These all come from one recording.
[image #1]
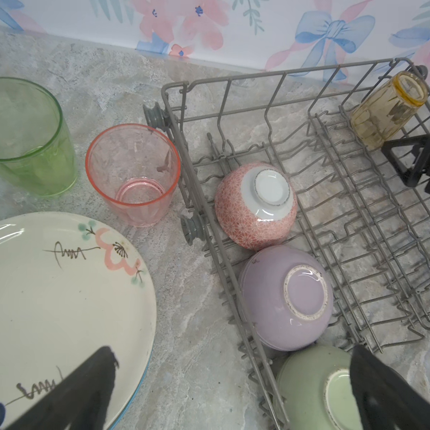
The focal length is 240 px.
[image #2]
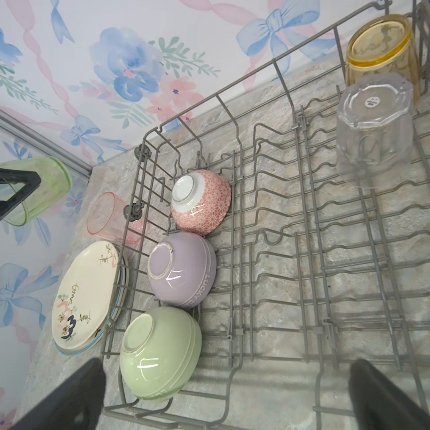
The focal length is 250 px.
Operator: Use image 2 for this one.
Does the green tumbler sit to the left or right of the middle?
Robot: left
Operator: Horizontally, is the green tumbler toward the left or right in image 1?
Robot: left
